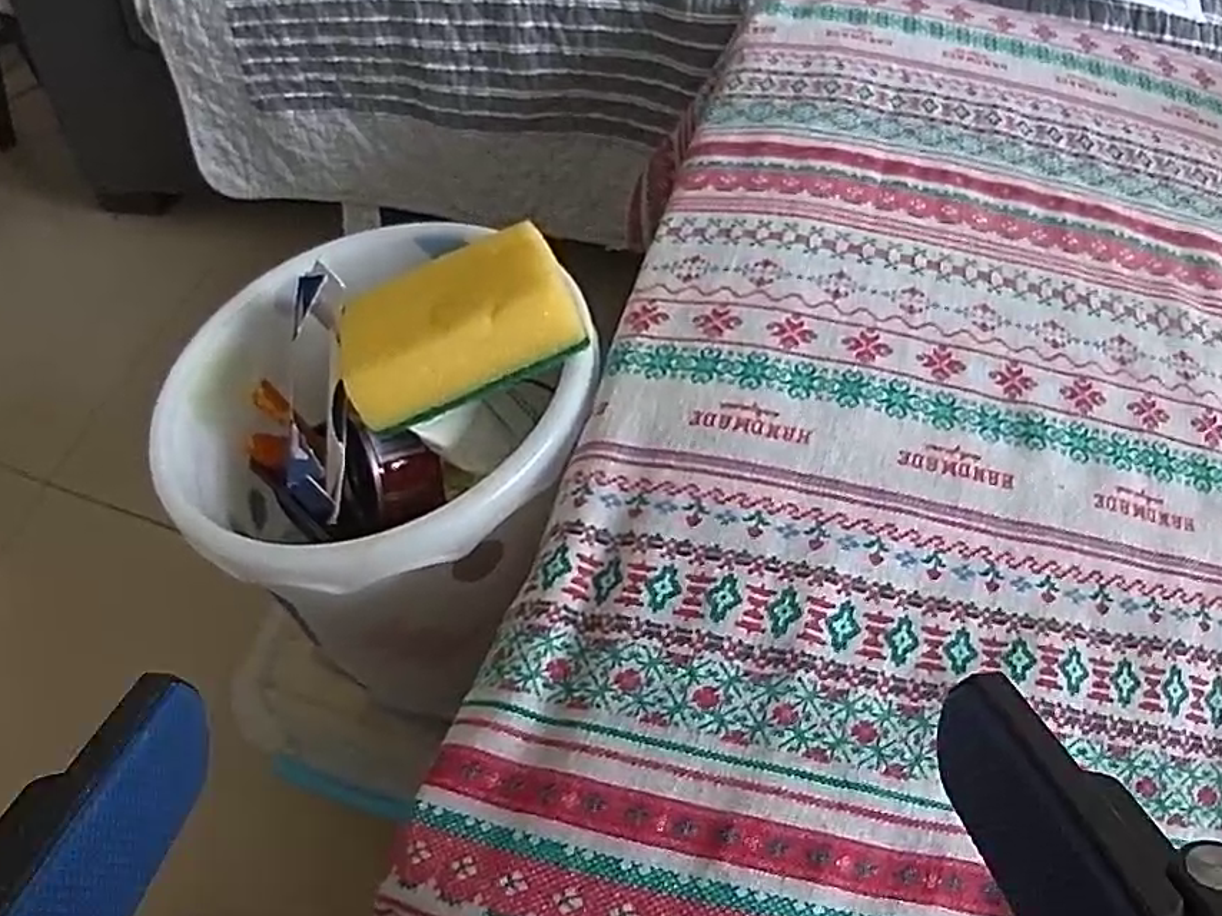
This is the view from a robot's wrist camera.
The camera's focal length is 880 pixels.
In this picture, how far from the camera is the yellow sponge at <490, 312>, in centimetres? 30.4cm
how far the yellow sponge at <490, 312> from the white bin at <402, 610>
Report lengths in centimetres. 11.1cm
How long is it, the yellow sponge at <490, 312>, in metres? 0.087m
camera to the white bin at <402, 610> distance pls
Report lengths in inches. 12.1in
